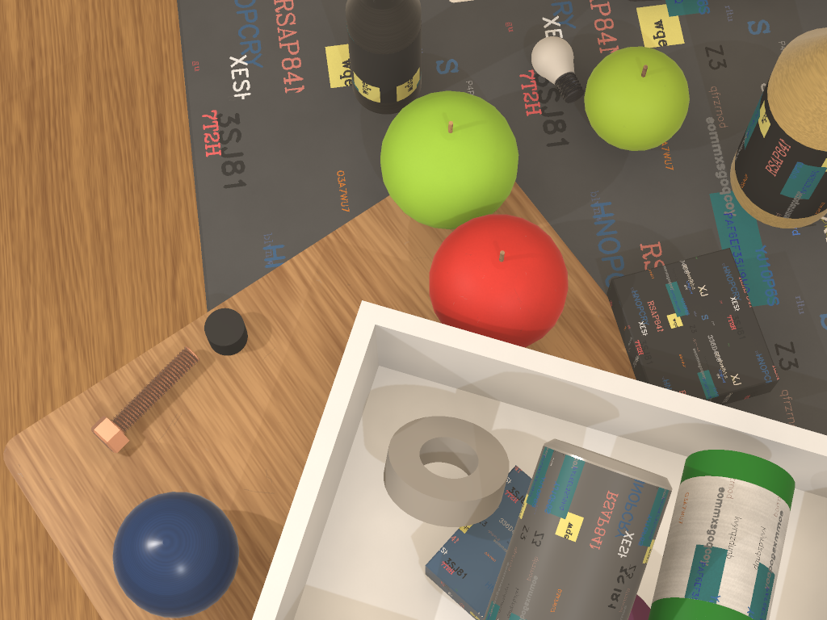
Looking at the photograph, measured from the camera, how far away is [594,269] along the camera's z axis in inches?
34.94

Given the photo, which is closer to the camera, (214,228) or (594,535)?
(594,535)

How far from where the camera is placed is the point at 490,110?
2.799ft

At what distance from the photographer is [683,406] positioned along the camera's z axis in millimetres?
780

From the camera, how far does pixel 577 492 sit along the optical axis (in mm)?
701

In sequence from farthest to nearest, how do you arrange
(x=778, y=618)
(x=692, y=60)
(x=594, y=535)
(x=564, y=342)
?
(x=692, y=60), (x=564, y=342), (x=778, y=618), (x=594, y=535)

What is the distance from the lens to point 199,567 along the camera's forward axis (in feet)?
2.520

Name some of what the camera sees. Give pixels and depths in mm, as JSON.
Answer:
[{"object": "box", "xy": [694, 329], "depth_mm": 846}, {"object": "cap", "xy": [226, 332], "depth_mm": 856}]

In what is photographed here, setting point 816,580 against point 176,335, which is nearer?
point 816,580

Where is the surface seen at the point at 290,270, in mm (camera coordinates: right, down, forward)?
(-73, -23, 888)

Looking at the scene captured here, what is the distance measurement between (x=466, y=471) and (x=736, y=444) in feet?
0.479

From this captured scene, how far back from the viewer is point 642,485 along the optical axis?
2.302ft

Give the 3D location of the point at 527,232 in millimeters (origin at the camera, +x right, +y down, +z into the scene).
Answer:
(63, -43, 823)

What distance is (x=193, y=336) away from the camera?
87.4 cm

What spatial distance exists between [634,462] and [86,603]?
2.480 ft

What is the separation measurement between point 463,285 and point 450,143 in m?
0.083

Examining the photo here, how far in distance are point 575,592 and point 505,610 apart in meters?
0.036

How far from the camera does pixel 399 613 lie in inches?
32.10
